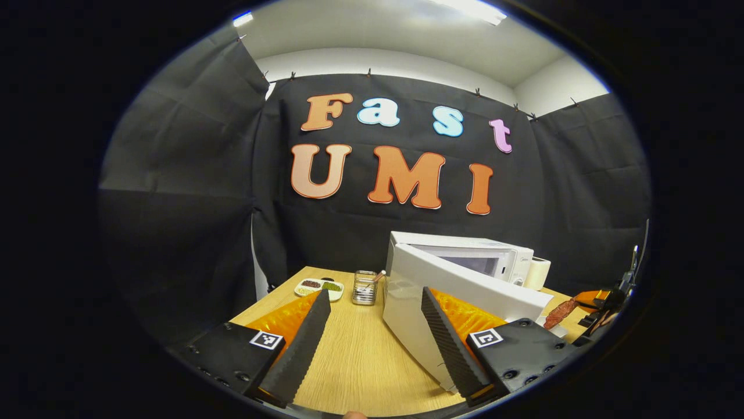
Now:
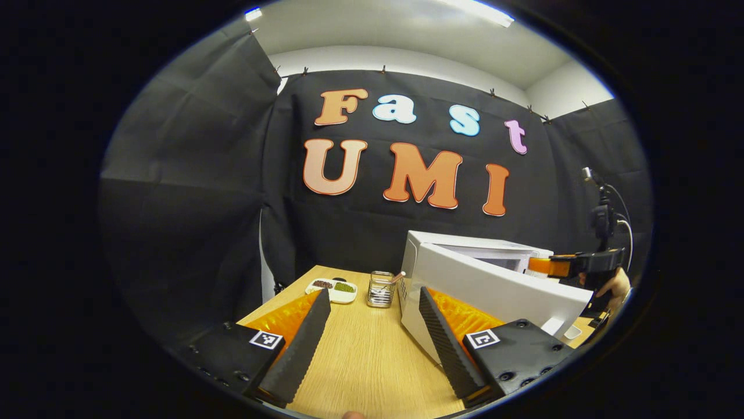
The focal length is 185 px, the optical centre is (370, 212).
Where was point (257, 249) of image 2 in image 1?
[250, 252]
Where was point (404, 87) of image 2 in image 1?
[388, 90]
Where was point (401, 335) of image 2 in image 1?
[383, 331]
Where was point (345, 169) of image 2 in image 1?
[331, 173]
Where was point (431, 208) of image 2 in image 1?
[415, 209]
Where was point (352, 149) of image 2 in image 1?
[337, 154]
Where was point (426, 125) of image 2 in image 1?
[410, 128]
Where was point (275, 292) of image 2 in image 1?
[268, 293]
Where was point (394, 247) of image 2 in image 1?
[379, 247]
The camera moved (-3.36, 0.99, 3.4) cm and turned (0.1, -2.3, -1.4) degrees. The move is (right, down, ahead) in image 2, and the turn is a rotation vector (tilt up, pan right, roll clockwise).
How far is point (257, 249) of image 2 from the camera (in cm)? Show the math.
Match in image 1: (250, 252)
Lens distortion: too large to triangulate
Depth ≈ 80.4 cm
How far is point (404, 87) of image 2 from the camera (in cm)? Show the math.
Match in image 1: (388, 90)
Lens distortion: too large to triangulate
Depth ≈ 85.3 cm
